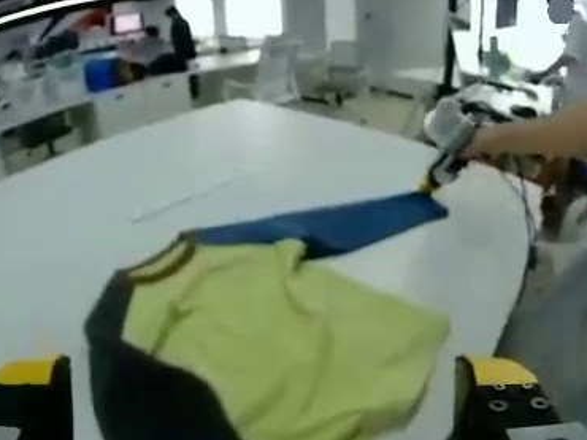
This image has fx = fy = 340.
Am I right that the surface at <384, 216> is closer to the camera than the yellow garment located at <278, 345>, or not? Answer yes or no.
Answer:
no
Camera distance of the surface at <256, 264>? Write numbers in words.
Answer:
eighteen inches
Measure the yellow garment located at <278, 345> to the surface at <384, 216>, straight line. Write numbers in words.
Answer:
twelve inches
